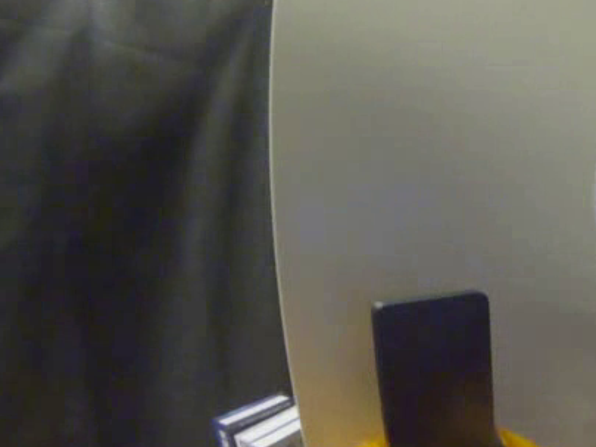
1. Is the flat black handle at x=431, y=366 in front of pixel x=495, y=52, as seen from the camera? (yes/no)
yes
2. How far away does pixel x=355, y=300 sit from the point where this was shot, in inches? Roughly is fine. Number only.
6
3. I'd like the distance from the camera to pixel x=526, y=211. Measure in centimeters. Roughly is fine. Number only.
15
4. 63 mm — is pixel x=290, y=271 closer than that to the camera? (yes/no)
no
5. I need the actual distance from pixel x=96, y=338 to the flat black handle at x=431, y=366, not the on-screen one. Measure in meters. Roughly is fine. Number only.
0.83
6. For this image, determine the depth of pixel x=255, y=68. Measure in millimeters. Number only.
1075
